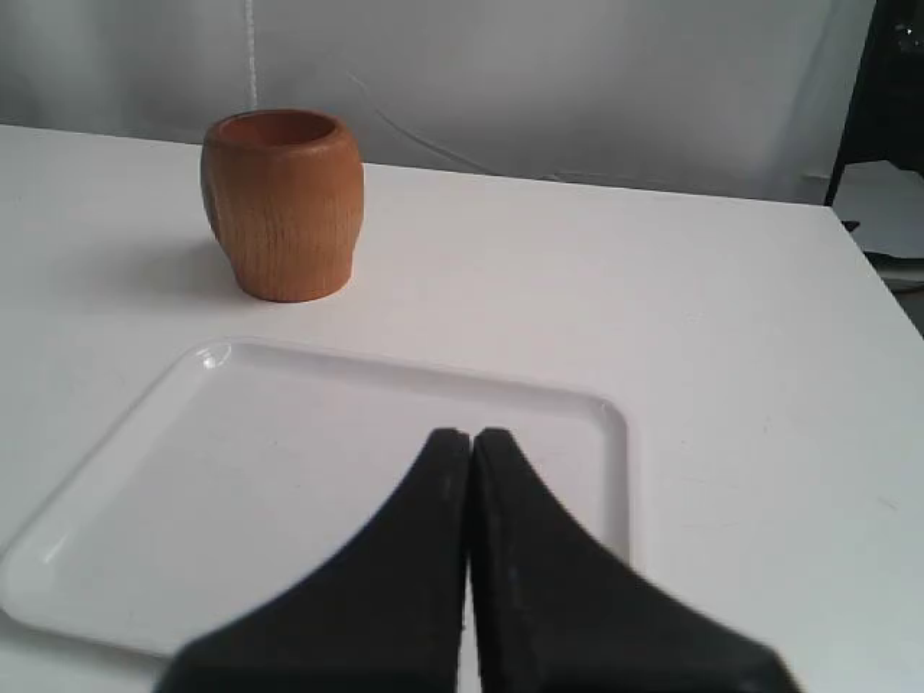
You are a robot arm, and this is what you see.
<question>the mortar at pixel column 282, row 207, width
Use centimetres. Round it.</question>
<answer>10 cm</answer>
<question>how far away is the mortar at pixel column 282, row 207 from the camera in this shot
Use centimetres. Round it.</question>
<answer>44 cm</answer>
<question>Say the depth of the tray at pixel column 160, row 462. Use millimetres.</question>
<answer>363 mm</answer>
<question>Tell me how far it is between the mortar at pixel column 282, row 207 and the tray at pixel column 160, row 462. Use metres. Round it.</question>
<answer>0.17 m</answer>
